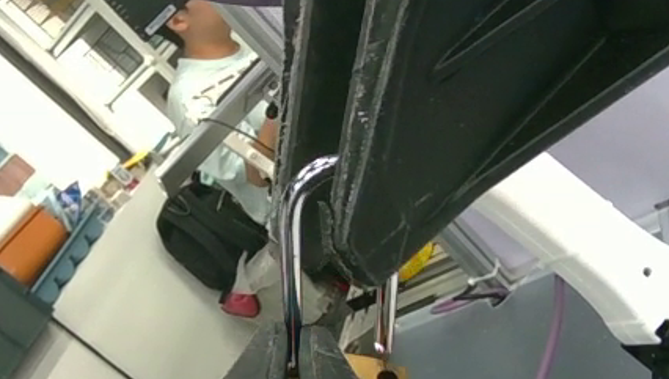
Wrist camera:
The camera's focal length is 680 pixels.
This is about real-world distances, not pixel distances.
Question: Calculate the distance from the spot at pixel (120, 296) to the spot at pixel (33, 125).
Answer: 2.8 ft

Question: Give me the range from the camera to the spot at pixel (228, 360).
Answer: 9.2 ft

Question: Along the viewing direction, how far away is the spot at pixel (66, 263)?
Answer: 8.2 ft

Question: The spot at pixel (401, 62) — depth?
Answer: 0.4 ft

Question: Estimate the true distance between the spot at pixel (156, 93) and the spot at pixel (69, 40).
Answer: 1.3 ft

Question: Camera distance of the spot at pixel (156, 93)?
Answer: 9.8 ft

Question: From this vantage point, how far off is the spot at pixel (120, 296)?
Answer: 8.4 ft

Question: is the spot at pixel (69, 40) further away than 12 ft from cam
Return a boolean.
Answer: false

